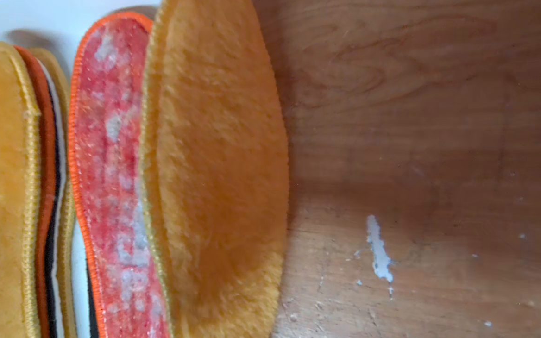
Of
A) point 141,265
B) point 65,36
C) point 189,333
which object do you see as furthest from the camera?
point 65,36

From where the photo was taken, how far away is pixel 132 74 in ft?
0.469

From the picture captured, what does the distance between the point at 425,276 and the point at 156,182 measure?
0.120 meters

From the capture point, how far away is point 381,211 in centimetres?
15.3

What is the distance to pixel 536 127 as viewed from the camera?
0.144 m

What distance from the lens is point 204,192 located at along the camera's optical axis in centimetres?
10.9

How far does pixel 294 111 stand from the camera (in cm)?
15.9

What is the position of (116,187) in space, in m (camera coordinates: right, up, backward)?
(-0.077, -0.008, -0.144)

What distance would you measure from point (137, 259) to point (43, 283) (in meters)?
0.080

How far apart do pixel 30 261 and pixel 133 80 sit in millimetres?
115

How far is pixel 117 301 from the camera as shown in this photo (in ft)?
0.477

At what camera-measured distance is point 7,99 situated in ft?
0.494

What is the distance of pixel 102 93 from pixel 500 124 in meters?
0.170

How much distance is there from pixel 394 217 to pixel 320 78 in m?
0.066

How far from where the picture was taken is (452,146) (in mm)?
149

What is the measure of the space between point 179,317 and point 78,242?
123 mm

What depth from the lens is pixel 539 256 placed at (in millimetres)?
144

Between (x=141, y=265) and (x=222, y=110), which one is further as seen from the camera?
(x=141, y=265)

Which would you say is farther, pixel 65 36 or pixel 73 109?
pixel 65 36

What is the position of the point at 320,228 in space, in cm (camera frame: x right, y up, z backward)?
(2.2, -2.7, -15.7)

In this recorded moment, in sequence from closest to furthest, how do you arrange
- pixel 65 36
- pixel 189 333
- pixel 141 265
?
pixel 189 333 → pixel 141 265 → pixel 65 36

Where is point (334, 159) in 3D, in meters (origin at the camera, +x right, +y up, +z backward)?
(0.027, 0.003, -0.156)
